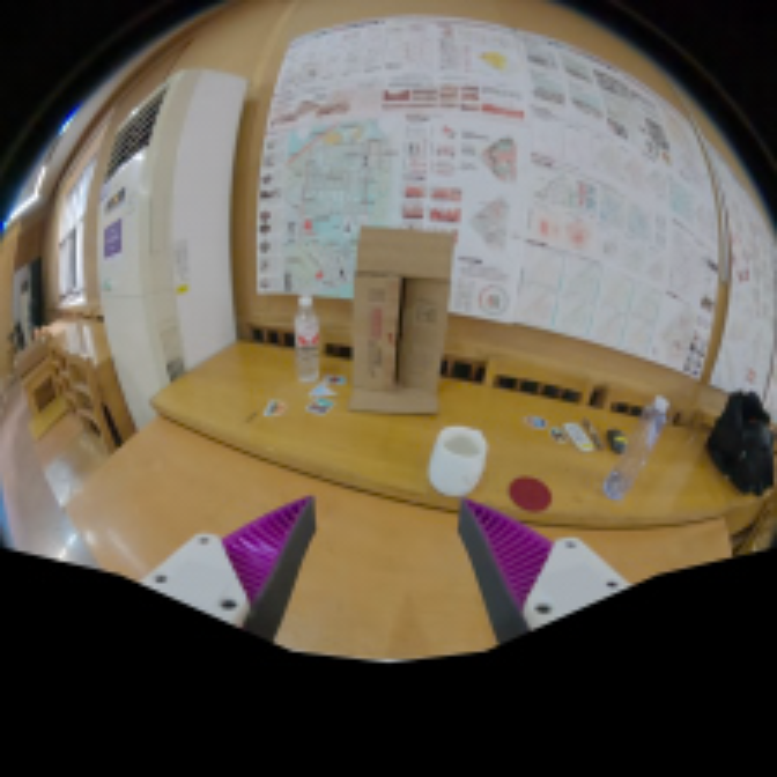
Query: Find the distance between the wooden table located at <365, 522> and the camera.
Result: 49.3 centimetres
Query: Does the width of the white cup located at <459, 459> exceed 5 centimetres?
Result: yes
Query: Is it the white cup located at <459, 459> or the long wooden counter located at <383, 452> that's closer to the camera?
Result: the white cup
